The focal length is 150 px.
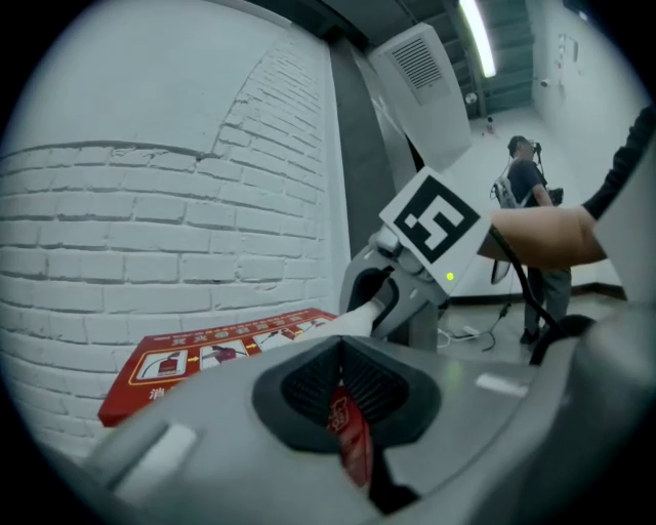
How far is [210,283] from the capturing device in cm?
28.7

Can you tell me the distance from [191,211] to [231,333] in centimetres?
27.8

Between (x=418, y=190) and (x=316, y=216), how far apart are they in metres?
0.432

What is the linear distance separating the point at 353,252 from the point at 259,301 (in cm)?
33.9

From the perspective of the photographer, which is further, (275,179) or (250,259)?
(275,179)

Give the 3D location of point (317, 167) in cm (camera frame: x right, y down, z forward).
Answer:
(-5.9, -35.7, 53.7)

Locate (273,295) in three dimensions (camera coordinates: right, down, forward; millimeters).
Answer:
(-155, 92, 384)

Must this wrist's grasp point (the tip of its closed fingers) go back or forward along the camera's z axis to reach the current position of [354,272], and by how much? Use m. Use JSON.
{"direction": "forward", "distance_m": 0.083}

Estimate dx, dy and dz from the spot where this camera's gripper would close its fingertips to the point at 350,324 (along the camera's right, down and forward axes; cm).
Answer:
(1.0, 1.4, 4.5)

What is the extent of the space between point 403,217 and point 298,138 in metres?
0.588

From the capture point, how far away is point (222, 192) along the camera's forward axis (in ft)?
1.034

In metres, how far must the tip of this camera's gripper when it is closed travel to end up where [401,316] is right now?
0.077

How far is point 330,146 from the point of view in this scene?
58.2cm

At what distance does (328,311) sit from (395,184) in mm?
462

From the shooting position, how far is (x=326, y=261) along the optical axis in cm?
52.2

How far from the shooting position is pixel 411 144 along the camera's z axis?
2090 mm

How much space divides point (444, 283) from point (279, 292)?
0.379 metres

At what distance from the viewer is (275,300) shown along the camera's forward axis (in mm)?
387

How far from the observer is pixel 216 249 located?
0.302m

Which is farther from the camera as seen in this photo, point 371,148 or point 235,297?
point 371,148

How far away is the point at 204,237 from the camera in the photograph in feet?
0.935

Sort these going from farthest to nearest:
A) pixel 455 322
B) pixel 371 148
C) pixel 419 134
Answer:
1. pixel 419 134
2. pixel 455 322
3. pixel 371 148

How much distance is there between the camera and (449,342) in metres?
1.231

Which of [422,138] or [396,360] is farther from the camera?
[422,138]

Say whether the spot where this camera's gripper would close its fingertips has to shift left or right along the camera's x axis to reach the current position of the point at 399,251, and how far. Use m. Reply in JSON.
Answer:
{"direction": "right", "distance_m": 0.055}

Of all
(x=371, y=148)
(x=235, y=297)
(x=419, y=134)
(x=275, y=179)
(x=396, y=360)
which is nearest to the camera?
(x=396, y=360)

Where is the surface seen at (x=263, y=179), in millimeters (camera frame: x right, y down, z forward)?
(-197, -233, 393)
